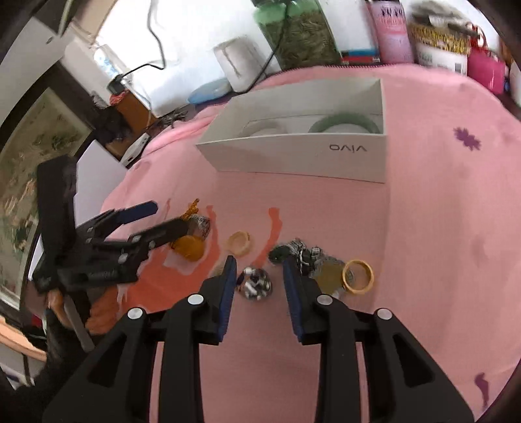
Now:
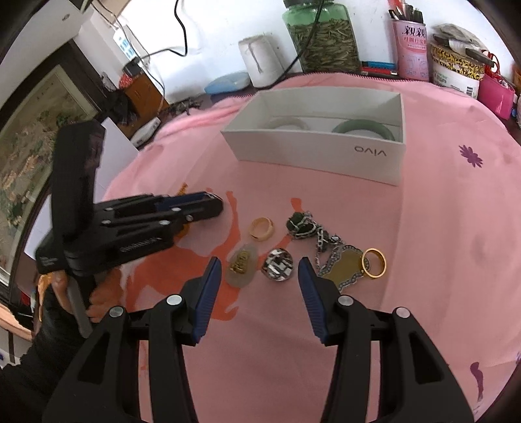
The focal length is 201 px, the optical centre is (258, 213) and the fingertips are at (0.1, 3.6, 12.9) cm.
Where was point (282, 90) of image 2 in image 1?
[256, 93]
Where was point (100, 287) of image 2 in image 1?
[98, 300]
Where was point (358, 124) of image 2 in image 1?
[338, 119]
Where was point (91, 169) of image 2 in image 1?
[69, 196]
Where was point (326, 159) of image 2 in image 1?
[301, 163]
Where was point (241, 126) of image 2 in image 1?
[215, 136]
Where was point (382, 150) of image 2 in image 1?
[361, 145]
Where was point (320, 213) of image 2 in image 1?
[299, 222]
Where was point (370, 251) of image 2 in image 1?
[353, 262]
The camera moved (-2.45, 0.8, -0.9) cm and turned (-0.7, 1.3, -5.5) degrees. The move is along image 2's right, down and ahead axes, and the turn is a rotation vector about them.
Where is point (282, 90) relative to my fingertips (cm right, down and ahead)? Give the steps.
In image 1: (256, 93)
Lens distortion: too large to triangulate
Estimated depth: about 22.0 cm
Right of the camera: about 3.0 cm
Down from the camera: about -15.6 cm
From the fingertips = (right, down, depth) - fingertips = (3.0, -15.6, 22.0) - (0.1, 3.6, 12.9) = (2.9, -19.2, 9.1) cm
Would closing now pinch that exact spot? no
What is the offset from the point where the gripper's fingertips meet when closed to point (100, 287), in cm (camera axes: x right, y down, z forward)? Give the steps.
In image 1: (98, 300)
Lens distortion: too large to triangulate
Estimated depth: about 12.9 cm
Right of the camera: about -14.3 cm
Down from the camera: about 6.7 cm
From the fingertips = (right, down, depth) - fingertips = (-14.3, 6.7, 12.9) - (0.1, 3.6, 12.9) = (-14.4, 3.1, 0.0) cm
Would closing now pinch that exact spot? no
